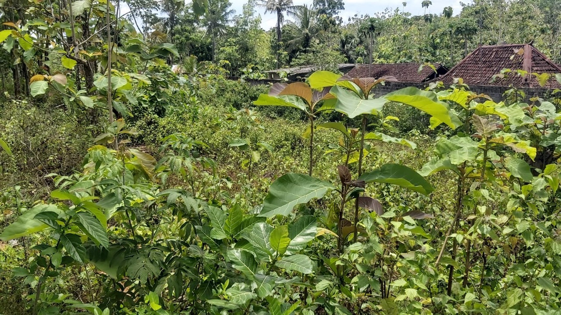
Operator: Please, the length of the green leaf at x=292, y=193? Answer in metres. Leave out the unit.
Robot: 0.40
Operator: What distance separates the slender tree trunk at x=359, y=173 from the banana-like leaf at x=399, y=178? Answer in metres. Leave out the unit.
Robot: 0.37
